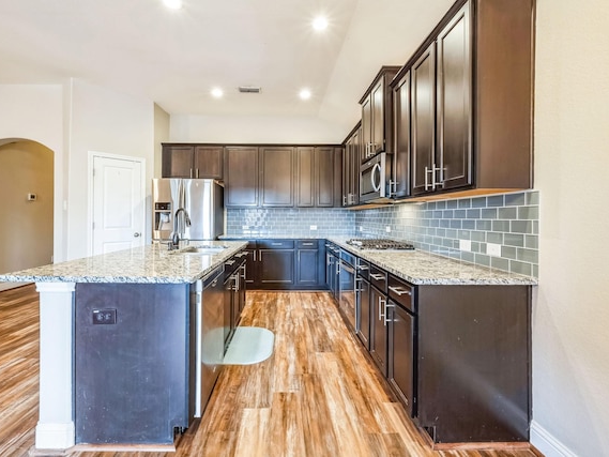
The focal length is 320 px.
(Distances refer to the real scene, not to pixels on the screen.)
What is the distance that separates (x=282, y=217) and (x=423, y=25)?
3650 millimetres

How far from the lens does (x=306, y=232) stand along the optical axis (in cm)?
568

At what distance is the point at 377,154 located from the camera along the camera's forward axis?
3179 millimetres

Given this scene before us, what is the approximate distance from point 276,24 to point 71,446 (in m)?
3.39

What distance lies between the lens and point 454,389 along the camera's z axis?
172 cm

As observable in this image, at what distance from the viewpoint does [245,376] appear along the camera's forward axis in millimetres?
2415

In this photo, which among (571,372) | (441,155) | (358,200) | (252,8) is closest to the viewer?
(571,372)

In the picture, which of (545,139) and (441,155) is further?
(441,155)

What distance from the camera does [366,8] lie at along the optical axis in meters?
2.53

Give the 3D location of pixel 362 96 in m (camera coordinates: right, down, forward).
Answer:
(0.70, -1.61, 3.92)

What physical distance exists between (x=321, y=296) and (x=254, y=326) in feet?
5.33

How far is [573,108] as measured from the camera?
1548mm

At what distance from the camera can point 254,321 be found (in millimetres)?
3671

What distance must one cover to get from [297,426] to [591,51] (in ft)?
7.75

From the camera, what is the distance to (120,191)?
4537 millimetres

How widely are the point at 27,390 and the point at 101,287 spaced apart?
135 cm

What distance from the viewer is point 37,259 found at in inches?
225

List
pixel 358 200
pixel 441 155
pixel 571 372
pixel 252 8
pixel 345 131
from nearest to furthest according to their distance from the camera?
pixel 571 372 → pixel 441 155 → pixel 252 8 → pixel 358 200 → pixel 345 131

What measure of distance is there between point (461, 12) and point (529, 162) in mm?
911

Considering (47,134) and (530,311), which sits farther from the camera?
(47,134)

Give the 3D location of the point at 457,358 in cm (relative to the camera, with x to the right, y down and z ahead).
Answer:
(81, 69, 173)

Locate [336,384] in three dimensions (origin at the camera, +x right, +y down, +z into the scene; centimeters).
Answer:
(23, 113, 233)
